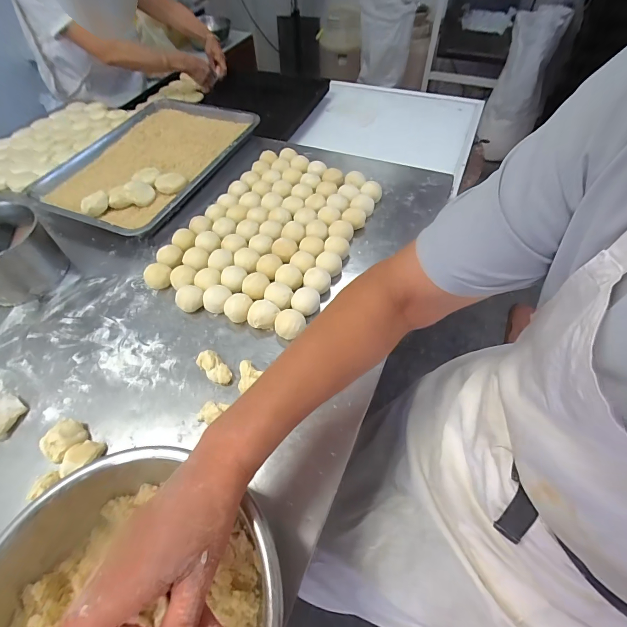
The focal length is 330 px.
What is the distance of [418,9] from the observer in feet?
6.601

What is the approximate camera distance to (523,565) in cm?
36.7

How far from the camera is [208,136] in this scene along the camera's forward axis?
82.9 cm

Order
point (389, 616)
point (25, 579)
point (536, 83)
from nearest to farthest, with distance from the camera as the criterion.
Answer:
point (25, 579) < point (389, 616) < point (536, 83)

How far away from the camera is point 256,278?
1.844 feet

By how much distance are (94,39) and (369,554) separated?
1.436 meters

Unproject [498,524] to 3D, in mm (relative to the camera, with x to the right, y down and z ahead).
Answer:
(202, 230, 365)

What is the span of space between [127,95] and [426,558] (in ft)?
4.829

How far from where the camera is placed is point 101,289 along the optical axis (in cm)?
58.4

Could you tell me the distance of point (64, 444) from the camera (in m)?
0.410

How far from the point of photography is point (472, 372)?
471mm

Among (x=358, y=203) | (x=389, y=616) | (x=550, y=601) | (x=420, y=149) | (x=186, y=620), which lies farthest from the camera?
(x=420, y=149)

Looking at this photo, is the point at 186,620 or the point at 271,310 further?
the point at 271,310

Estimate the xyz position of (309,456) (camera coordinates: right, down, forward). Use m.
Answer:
(-0.005, 0.178, 0.417)

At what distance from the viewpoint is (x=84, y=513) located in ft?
1.094

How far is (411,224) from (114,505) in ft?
2.093

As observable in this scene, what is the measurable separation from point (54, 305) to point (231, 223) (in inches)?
13.10

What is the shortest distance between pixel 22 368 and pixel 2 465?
13.9 centimetres

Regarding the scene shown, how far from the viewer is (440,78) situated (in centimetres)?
214.2

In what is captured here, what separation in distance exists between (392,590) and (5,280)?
73.9cm

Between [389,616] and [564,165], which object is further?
[389,616]

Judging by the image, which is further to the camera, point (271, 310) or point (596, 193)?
point (271, 310)

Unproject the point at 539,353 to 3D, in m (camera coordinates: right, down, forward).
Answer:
(0.204, 0.036, 0.303)
